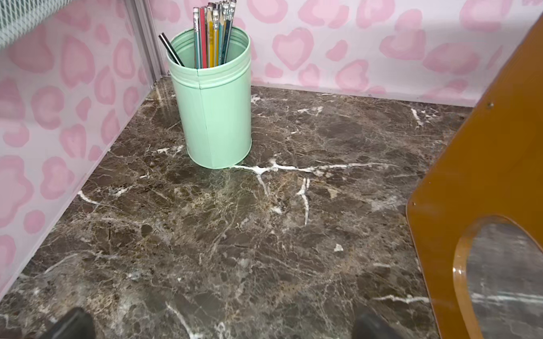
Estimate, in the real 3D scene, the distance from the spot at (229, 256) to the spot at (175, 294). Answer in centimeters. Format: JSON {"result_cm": 7.3}
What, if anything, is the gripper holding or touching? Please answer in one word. Nothing
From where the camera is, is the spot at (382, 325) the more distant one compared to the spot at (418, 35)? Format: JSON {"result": false}
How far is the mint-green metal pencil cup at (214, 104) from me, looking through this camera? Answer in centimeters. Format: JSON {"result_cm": 31.2}
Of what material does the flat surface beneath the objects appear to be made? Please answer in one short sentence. The surface appears to be made of dark brown marble with white veins.
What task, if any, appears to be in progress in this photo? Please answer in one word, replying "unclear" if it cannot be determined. Unclear
